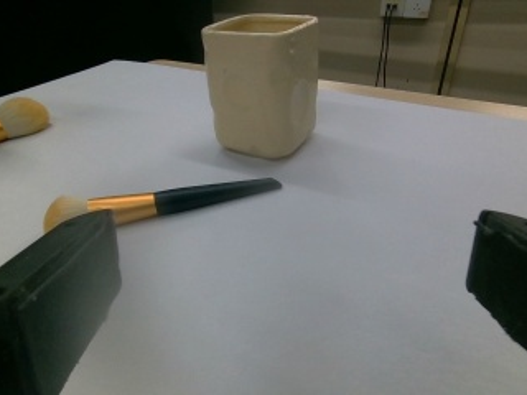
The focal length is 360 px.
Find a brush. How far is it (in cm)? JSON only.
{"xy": [140, 206], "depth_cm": 25.9}
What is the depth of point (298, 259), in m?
0.23
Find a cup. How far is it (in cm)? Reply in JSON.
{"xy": [261, 45], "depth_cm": 26.4}
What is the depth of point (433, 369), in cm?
16.3
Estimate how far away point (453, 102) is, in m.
0.47
